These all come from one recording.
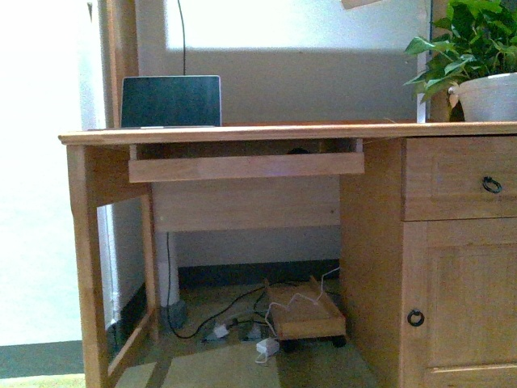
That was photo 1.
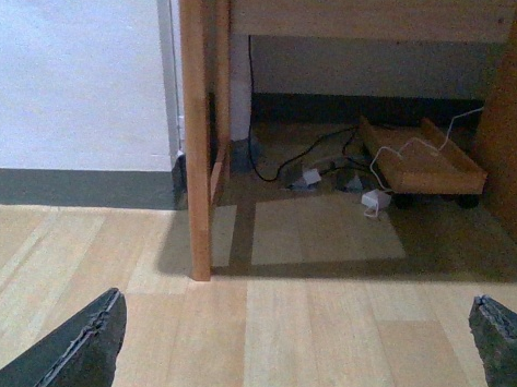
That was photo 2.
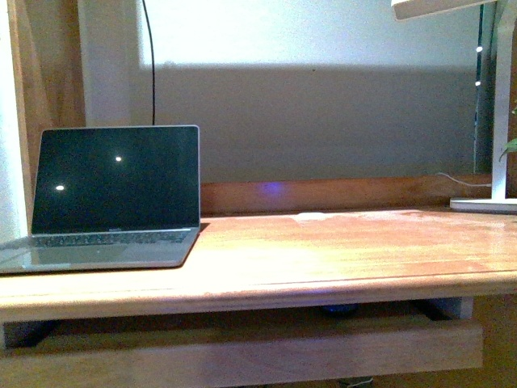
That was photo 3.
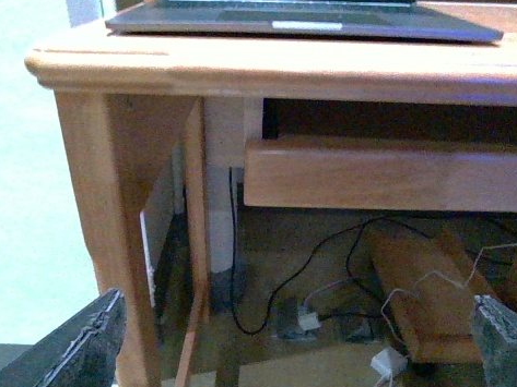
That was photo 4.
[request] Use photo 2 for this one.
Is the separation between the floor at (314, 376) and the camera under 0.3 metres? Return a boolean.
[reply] false
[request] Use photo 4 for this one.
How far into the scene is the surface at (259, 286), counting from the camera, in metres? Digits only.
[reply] 1.174
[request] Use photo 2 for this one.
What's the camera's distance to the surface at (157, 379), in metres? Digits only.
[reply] 0.681
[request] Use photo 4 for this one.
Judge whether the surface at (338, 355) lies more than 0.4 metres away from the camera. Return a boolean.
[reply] true
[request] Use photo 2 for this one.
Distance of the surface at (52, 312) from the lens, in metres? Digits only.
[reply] 0.813
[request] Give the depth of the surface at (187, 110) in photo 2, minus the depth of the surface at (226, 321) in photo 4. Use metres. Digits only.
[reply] -0.307
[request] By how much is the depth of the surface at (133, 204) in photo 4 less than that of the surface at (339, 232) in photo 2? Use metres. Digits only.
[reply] 0.701
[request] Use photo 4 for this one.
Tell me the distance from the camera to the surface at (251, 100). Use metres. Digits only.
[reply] 0.296
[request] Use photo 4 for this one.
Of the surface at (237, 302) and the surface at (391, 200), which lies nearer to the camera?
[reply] surface at (391, 200)
